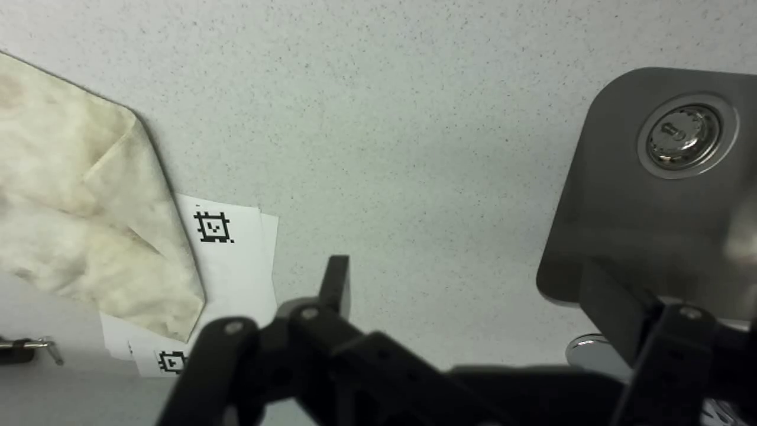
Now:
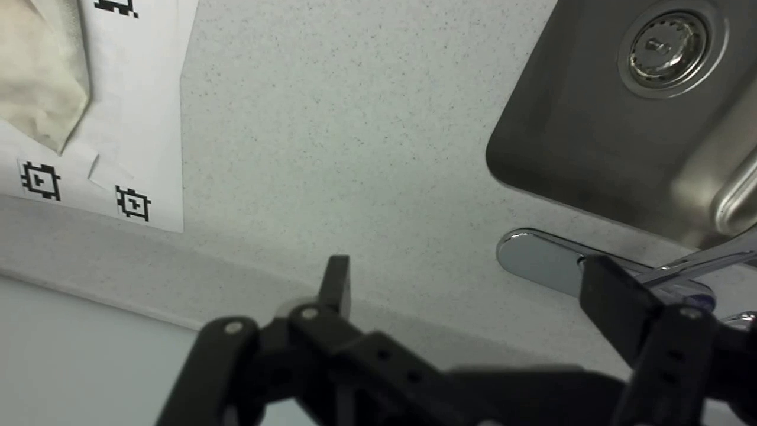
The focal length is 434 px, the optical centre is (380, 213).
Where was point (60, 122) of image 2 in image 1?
[184, 322]
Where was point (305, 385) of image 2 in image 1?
on the gripper
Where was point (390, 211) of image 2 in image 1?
[461, 339]
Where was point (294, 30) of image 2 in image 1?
[356, 228]
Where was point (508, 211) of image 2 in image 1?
[568, 323]
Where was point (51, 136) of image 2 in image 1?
[179, 332]
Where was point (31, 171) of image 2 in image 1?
[165, 358]
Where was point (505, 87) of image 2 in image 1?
[541, 235]
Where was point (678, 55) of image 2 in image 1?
[694, 139]
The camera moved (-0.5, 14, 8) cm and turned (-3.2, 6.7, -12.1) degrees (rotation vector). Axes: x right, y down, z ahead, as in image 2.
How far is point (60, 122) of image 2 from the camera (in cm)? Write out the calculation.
In image 1: (184, 322)
Lens distortion: small
Without the rotation = (184, 322) rotated by (3.2, -6.7, 12.1) degrees = (104, 252)
Parallax in y = 252 - 122 = 130 px
Pixels from centre = 252 - 213 = 39 px
Depth = (focal length * move down - pixels from centre * move ahead) / parallax = (434 * 14 - 39 * 8) / 130 = (6076 - 312) / 130 = 5764 / 130 = 44.3 cm
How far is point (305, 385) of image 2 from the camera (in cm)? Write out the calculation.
In image 1: it moves with the camera, so can't triangulate
Estimated depth: about 11.7 cm
